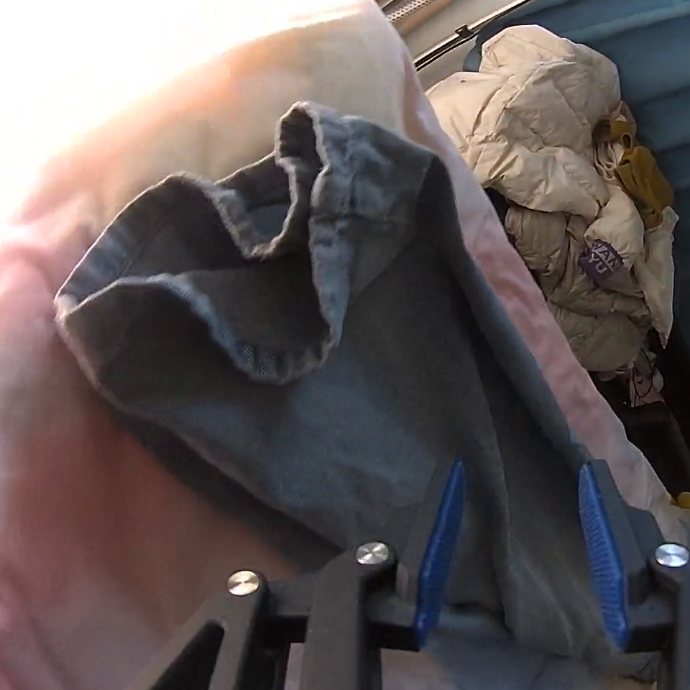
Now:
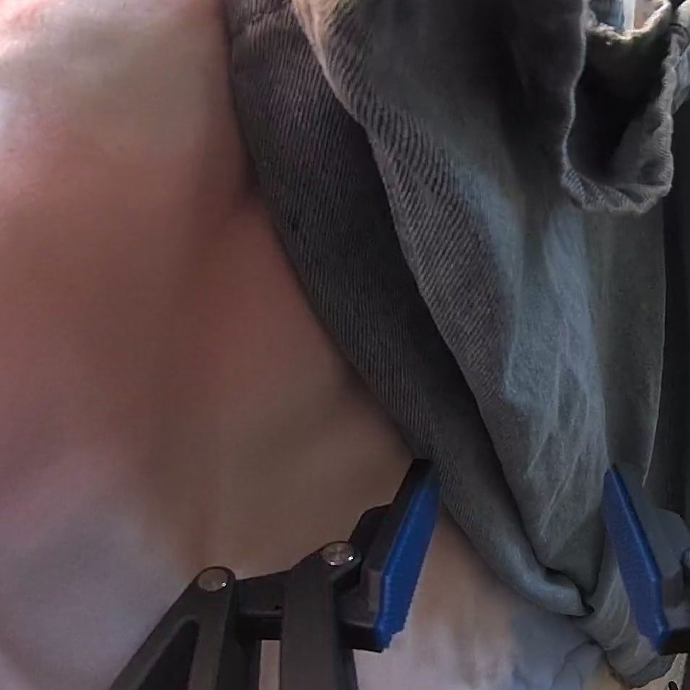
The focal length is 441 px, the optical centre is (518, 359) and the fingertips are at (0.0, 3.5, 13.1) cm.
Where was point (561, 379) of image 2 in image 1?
[344, 476]
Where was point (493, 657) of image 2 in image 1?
[424, 682]
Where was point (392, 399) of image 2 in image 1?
[242, 514]
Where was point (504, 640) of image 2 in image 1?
[429, 667]
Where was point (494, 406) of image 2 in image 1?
[286, 509]
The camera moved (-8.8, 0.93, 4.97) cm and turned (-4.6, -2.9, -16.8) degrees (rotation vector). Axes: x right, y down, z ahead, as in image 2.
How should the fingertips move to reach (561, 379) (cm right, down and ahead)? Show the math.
In image 1: (344, 476)
Lens distortion: too large to triangulate
Depth: about 13.8 cm
Right of the camera = (x - centre x) * depth / focal length = (561 - 518) * 13.8 / 441 = 1.3 cm
Down from the camera = (y - centre y) * depth / focal length = (379 - 359) * 13.8 / 441 = 0.6 cm
From the fingertips = (right, down, depth) - fingertips = (1.3, 0.6, 13.8) - (0.0, 3.5, 13.1) = (1.3, -2.9, 0.7) cm
Between the fingers? no
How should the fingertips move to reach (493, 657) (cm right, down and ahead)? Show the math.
In image 1: (424, 682)
Lens distortion: too large to triangulate
Depth: about 18.8 cm
Right of the camera: about -1.3 cm
Down from the camera: about 15.3 cm
From the fingertips = (right, down, depth) - fingertips = (-1.3, 15.3, 18.8) - (0.0, 3.5, 13.1) = (-1.3, 11.8, 5.7) cm
Between the fingers? no
